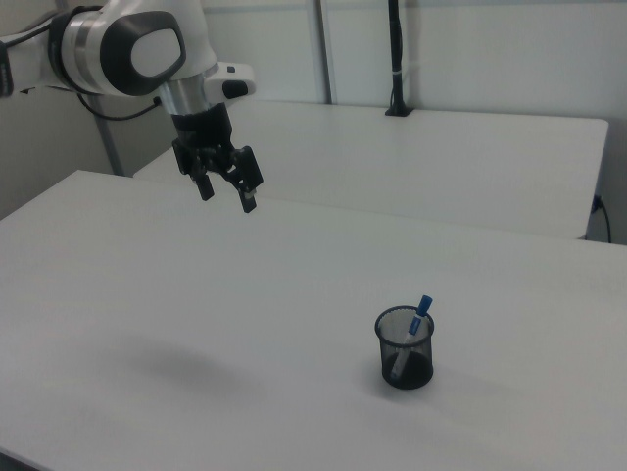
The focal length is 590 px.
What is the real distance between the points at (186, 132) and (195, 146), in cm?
2.2
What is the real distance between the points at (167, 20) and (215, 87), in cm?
10.8
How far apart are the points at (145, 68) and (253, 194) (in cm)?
25.5
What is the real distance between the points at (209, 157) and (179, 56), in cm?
16.8
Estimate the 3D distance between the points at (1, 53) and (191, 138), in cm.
24.5
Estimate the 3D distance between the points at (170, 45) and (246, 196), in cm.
24.6
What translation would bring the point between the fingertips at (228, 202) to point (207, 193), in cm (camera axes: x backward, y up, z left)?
-1.9, 1.5, 3.7
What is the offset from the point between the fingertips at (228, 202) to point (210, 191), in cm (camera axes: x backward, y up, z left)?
-2.3, 1.8, 3.3
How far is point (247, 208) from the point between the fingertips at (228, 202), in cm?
5.1
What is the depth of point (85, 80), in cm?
69.5
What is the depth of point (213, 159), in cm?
84.3
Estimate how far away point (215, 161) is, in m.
0.844
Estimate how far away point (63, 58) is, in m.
0.694
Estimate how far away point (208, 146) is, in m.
0.818
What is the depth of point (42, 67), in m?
0.710
